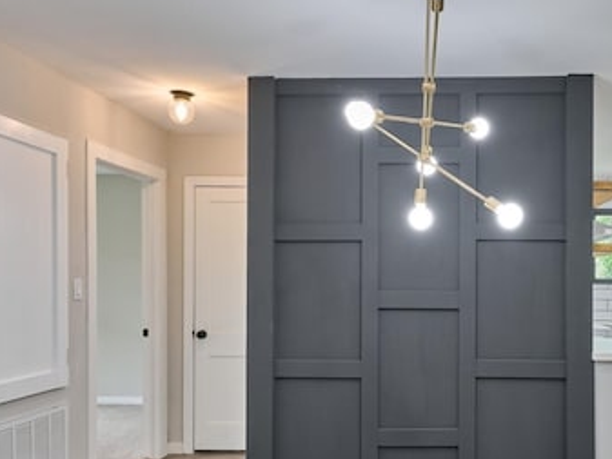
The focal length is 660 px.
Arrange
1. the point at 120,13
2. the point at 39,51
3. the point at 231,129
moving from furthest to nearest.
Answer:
the point at 231,129
the point at 39,51
the point at 120,13

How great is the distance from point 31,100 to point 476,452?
9.50 ft

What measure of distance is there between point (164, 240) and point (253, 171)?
1771 millimetres

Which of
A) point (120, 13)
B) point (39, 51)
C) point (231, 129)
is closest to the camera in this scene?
point (120, 13)

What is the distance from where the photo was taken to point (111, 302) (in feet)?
25.4

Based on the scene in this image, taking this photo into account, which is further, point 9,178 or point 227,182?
point 227,182

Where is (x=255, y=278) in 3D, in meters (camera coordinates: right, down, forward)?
(-0.26, 0.27, 3.61)

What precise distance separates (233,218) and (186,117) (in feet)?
3.87

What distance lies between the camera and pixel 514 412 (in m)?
3.34

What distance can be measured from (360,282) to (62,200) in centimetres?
163

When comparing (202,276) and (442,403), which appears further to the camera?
(202,276)

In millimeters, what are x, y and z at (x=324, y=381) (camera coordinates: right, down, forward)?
(101, 825, 3546)

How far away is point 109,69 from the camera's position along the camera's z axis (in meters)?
3.75

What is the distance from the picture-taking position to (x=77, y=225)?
397cm

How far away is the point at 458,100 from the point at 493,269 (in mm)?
928

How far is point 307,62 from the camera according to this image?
11.3 ft

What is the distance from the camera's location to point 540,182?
11.2 feet

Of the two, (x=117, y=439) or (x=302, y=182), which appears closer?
(x=302, y=182)

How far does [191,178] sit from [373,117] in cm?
342

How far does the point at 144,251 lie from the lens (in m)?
5.11

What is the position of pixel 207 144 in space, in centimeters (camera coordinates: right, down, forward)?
(-72, -64, 530)

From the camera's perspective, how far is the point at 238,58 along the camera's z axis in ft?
11.3

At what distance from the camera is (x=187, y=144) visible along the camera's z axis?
5314 mm
